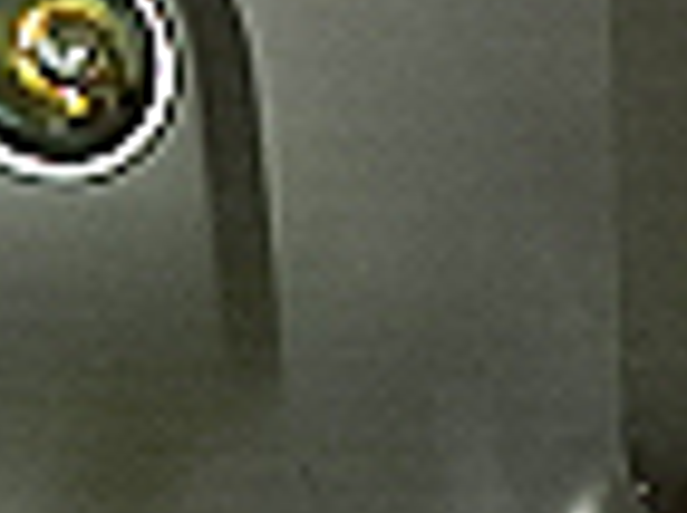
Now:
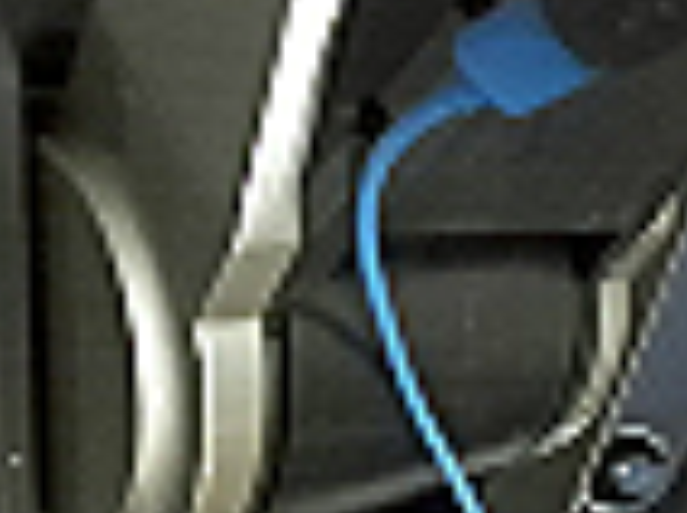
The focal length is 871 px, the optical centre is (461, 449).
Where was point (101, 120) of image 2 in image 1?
out of view
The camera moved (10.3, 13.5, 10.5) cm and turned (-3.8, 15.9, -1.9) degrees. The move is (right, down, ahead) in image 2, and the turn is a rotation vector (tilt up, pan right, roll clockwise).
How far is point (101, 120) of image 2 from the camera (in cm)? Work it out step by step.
Same point in image 1: out of view, so can't triangulate
Depth by eye ≈ 19.8 cm
